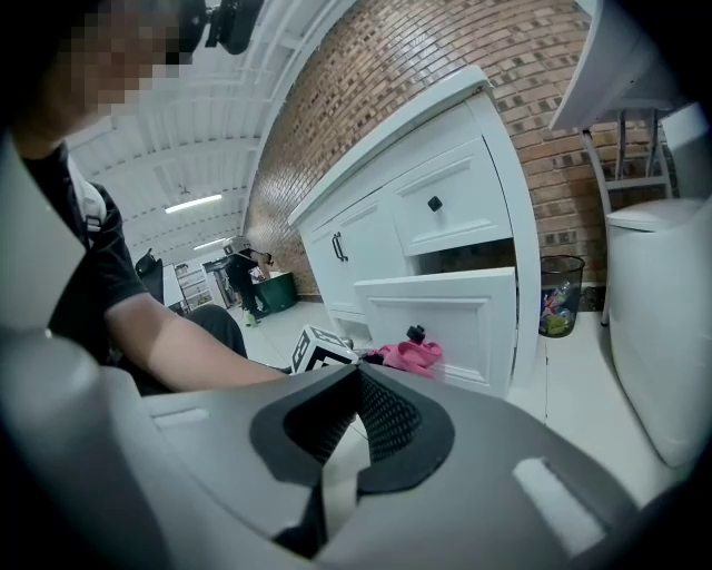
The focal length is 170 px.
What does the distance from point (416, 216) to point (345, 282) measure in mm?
452

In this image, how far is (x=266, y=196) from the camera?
2.41 metres

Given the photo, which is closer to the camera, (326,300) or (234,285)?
(326,300)

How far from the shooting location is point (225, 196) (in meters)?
3.12

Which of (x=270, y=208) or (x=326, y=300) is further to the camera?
(x=270, y=208)

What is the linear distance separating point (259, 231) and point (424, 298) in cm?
397.3

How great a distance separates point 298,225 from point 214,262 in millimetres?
6166

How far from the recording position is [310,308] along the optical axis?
6.775 feet

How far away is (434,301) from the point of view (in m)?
0.24

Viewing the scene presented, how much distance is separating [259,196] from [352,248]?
10.083 ft

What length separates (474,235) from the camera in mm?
333

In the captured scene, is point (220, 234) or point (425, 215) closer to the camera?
point (425, 215)

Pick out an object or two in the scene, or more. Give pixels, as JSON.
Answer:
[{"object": "waste bin", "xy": [560, 293]}]

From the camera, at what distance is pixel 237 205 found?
3.77 meters

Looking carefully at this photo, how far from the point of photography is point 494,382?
0.20m

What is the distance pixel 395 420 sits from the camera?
0.07m

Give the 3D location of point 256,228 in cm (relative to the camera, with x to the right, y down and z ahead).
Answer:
(-239.1, -127.6, 349.8)

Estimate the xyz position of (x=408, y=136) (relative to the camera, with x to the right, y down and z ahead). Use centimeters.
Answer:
(12.9, -37.8, 34.2)
